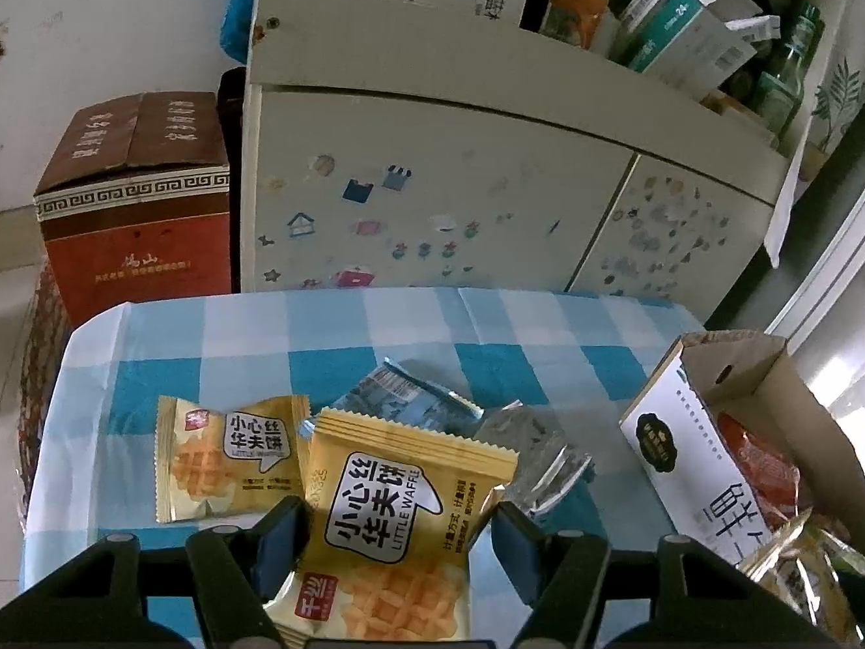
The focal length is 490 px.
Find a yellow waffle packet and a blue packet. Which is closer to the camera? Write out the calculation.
Yellow waffle packet: at (398, 530), depth ~ 13.7 cm
Blue packet: at (408, 399), depth ~ 26.6 cm
Compare the depths: 13.7 < 26.6
Closer to the camera: yellow waffle packet
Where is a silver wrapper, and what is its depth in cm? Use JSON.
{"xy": [535, 455], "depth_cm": 24.5}
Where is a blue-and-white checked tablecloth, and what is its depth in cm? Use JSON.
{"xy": [258, 341], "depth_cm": 29.5}
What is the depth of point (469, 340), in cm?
33.1
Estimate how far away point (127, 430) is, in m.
0.238
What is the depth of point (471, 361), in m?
0.318
